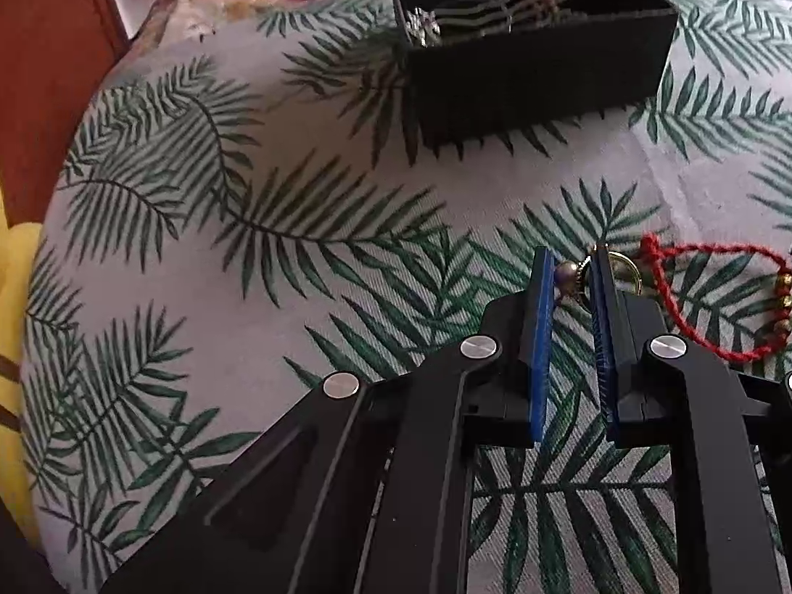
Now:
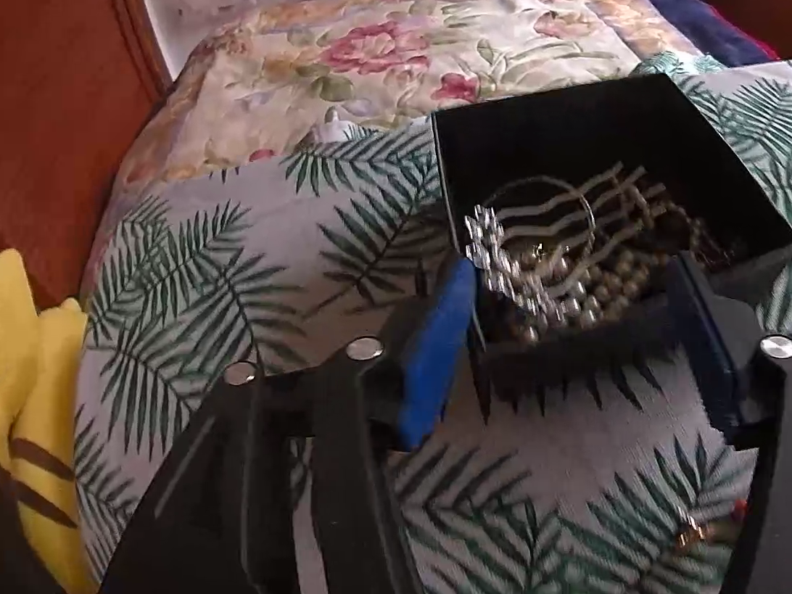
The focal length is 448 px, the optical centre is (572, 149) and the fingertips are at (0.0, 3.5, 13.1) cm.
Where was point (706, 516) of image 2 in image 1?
[614, 250]
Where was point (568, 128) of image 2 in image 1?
out of view
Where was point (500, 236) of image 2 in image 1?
[434, 23]
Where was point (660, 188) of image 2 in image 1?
out of view
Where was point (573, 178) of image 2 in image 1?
out of view
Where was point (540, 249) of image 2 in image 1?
[466, 34]
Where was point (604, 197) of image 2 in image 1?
[520, 4]
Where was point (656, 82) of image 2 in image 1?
out of view
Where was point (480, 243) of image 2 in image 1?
[418, 26]
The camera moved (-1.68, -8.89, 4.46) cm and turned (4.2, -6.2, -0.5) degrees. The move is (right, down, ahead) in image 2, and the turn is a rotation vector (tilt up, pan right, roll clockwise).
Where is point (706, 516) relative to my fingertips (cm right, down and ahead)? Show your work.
Same point in image 1: (614, 250)
Lens distortion: too large to triangulate
Estimated depth ≈ 12.4 cm
Right of the camera ≈ 5.2 cm
Down from the camera ≈ 14.2 cm
Offset = (right, down, depth) - fingertips = (5.2, 14.2, 12.4) - (0.0, 3.5, 13.1) = (5.2, 10.7, -0.7) cm
If I closed now, would that point be between the fingertips? no
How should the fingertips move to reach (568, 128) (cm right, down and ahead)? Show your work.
Same point in image 1: out of view, so can't triangulate
Estimated depth ≈ 23.5 cm
Right of the camera = (x - centre x) * depth / focal length = (568 - 572) * 23.5 / 448 = -0.2 cm
Down from the camera = (y - centre y) * depth / focal length = (128 - 149) * 23.5 / 448 = -1.1 cm
Offset = (right, down, depth) - fingertips = (-0.2, -1.1, 23.5) - (0.0, 3.5, 13.1) = (-0.2, -4.6, 10.4) cm
If I closed now, would that point be between the fingertips? no
